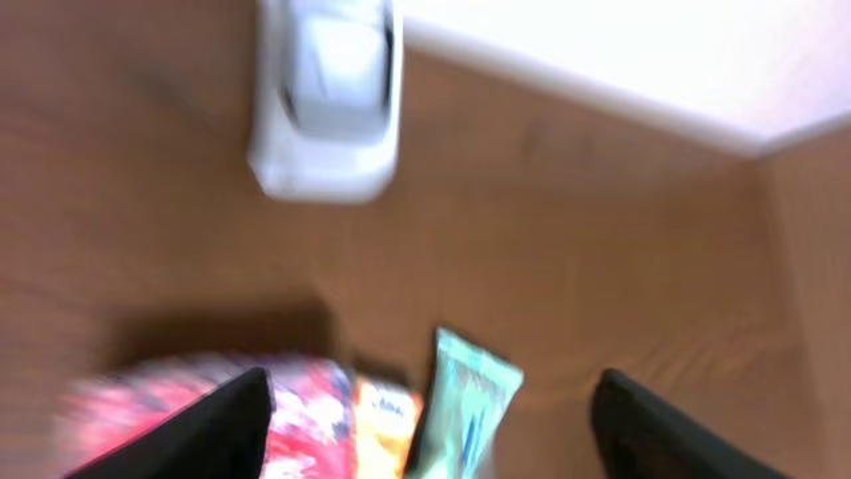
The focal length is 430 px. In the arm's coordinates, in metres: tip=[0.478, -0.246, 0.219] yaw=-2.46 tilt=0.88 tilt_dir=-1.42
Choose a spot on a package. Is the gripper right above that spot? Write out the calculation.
Package: pixel (388, 406)
Where the gripper would land: (264, 372)
Error right in the picture ≈ 0.091 m
Error up in the picture ≈ -0.024 m
Picture right, in the arm's axes = (cos(yaw), sin(yaw)) = (cos(-2.46), sin(-2.46)) = (-0.777, -0.630)
Picture up, in the arm's axes = (-sin(yaw), cos(yaw)) = (0.630, -0.777)
Move = error right × picture right + error up × picture up = 0.091 × (-0.777, -0.630) + (-0.024) × (0.630, -0.777) = (-0.086, -0.039) m
Target = tip + move = (0.478, -0.246) + (-0.086, -0.039) = (0.392, -0.285) m
Length of the move = √((-0.086)² + (-0.039)²) = 0.094 m
Lined up (within 0.02 m)? 0.094 ≥ 0.02, so no
